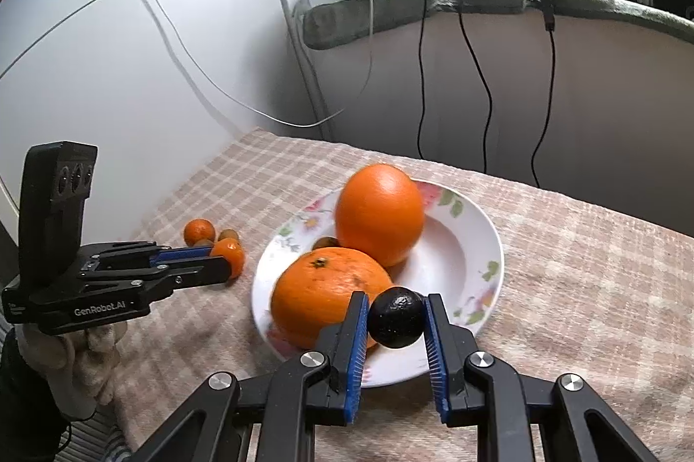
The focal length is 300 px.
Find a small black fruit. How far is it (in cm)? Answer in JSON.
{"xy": [395, 316], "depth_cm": 11.1}
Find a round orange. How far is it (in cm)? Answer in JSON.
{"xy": [322, 294], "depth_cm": 14.7}
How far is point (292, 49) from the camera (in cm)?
53.1
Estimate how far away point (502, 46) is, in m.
0.313
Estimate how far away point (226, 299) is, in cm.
24.1
